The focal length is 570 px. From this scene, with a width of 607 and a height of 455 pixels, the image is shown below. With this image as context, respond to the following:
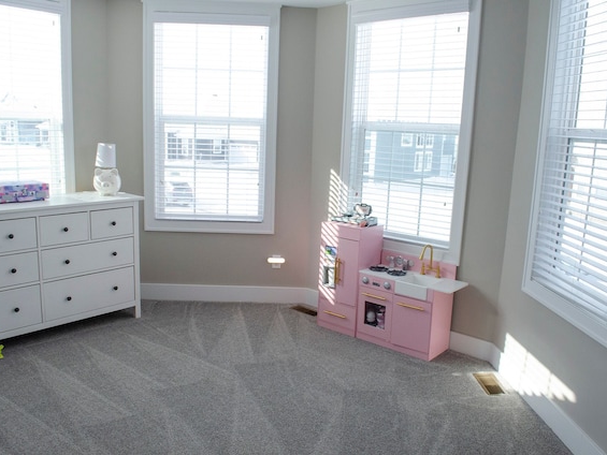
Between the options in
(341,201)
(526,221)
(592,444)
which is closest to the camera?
(592,444)

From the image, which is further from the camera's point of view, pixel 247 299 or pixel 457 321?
pixel 247 299

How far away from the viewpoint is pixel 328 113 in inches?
183

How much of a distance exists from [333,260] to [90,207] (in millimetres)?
1834

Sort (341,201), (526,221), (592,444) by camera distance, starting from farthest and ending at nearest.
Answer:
(341,201), (526,221), (592,444)

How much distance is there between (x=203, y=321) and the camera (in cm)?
446

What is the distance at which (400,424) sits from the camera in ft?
10.0

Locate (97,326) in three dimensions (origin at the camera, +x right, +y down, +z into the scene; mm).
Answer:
(-1551, 747, 4297)

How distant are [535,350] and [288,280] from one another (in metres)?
2.27

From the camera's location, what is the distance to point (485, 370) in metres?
3.78

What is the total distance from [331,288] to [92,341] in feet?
5.81

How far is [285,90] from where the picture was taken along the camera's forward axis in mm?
4741

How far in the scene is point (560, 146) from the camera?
10.4 feet

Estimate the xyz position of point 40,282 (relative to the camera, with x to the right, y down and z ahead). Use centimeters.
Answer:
(-180, 38, 391)

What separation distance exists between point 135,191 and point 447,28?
109 inches

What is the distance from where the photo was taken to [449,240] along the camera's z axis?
405cm

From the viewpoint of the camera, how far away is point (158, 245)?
4921mm

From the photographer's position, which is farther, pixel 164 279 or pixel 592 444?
pixel 164 279

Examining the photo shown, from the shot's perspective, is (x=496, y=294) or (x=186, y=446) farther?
(x=496, y=294)

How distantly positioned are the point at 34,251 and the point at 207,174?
59.8 inches

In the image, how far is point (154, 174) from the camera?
4800 millimetres

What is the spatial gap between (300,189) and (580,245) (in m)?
2.47

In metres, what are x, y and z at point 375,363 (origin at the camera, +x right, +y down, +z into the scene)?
(0.48, 0.90, 3.82)
